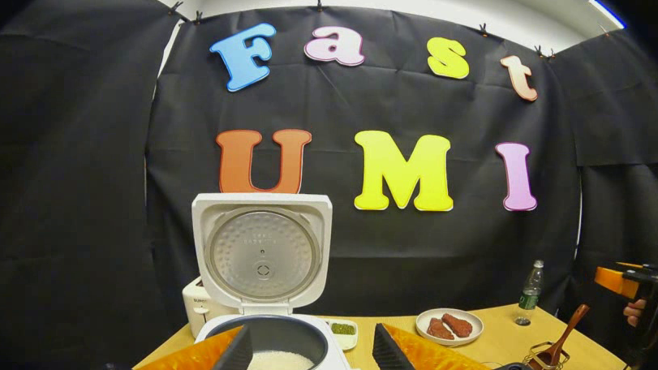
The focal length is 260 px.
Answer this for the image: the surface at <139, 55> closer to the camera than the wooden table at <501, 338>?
Nope
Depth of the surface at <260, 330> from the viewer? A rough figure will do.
36 centimeters
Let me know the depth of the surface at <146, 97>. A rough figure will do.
71 centimeters
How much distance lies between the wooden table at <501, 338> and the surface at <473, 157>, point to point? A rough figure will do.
69 centimeters
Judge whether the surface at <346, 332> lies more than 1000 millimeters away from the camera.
Nope
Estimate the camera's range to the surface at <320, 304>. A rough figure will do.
76 centimeters
